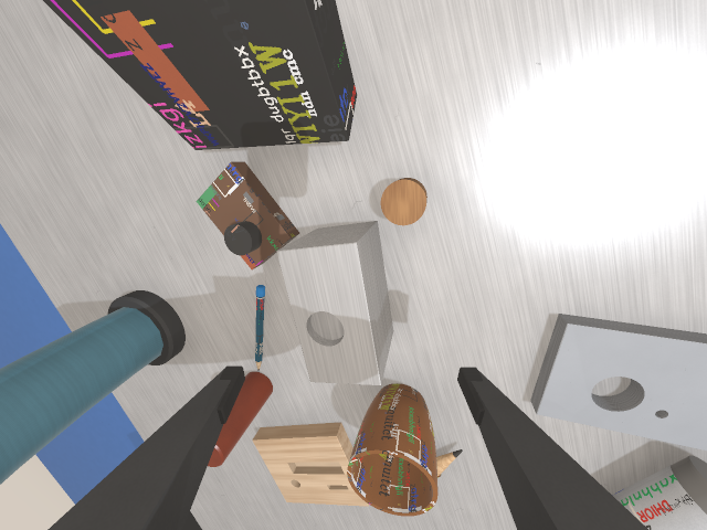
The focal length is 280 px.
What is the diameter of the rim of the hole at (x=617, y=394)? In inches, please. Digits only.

1.2

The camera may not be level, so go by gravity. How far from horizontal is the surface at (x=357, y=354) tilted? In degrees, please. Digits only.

0

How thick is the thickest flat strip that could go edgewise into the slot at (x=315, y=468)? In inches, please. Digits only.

0.7

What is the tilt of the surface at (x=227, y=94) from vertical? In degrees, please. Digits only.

39

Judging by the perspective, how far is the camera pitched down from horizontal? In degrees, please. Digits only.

65

